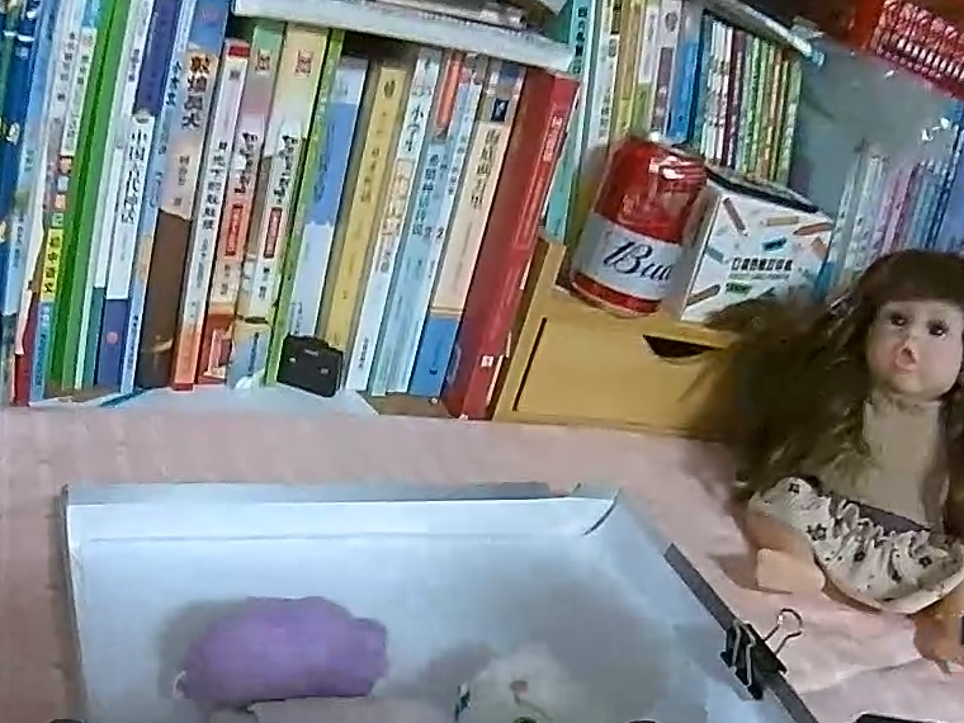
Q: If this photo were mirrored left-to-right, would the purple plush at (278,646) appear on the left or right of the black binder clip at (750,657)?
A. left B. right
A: B
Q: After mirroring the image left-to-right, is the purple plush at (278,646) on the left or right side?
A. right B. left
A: A
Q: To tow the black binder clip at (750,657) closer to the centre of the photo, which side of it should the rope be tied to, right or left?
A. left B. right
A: A
